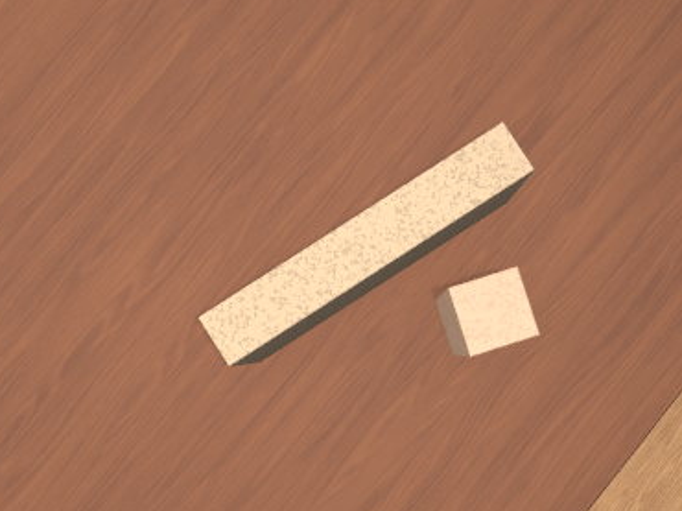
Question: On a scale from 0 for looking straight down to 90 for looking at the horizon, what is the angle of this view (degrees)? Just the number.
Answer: 8

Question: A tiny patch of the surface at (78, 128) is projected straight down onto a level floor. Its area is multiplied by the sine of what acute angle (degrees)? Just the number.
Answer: 90

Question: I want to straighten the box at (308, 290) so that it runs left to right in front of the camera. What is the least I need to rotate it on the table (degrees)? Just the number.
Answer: 33

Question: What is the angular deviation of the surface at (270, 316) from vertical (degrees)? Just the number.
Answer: 90

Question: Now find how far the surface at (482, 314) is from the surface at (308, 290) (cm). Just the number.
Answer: 11.5

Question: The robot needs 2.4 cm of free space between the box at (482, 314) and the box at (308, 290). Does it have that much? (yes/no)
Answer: Yes

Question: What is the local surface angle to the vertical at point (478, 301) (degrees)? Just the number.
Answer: 90

